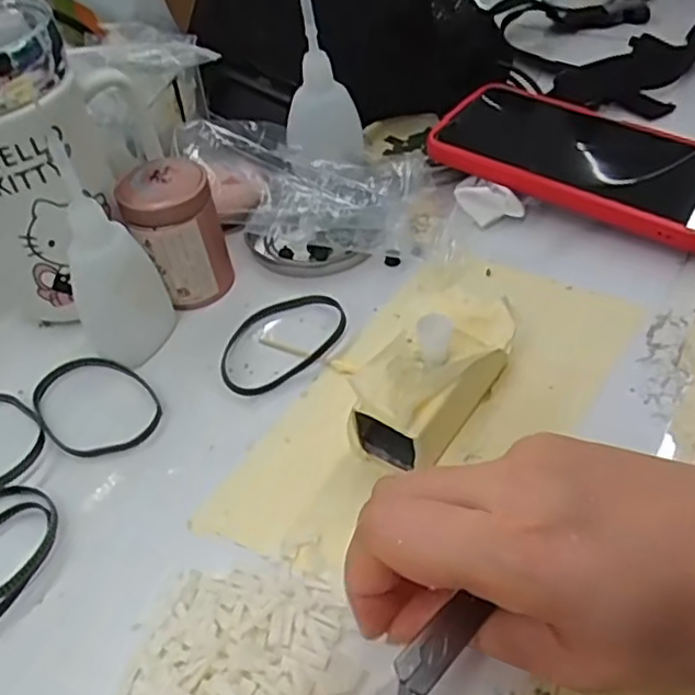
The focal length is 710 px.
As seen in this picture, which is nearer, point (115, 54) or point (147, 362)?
point (147, 362)

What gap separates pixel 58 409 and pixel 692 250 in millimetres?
316

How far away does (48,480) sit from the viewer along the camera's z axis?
0.302 m

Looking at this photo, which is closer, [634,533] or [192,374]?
[634,533]

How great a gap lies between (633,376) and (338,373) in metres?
0.131

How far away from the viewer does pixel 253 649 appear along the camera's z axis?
9.37 inches

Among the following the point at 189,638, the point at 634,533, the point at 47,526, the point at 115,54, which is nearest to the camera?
the point at 634,533

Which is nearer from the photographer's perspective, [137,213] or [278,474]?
[278,474]

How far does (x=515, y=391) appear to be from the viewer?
31.2 centimetres

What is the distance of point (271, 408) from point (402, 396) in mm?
73

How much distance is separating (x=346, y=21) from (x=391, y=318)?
0.717 ft

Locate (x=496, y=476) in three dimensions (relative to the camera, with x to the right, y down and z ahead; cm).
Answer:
(4.2, 3.6, 20.0)

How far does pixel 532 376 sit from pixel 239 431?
0.132 metres

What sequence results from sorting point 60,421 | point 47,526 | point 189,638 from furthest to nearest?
point 60,421 → point 47,526 → point 189,638

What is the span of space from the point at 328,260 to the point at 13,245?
15.7 cm

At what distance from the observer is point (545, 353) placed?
327 millimetres

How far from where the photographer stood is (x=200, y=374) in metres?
0.337

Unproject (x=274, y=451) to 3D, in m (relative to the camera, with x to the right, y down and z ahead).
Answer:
(-0.031, 0.044, 0.305)

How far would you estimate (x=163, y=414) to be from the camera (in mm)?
324

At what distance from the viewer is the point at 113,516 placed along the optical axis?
28.9 centimetres

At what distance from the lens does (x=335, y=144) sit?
415 mm

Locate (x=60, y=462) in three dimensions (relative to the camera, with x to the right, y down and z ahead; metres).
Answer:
(-0.125, 0.050, 0.309)

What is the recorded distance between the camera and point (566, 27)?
0.571 meters
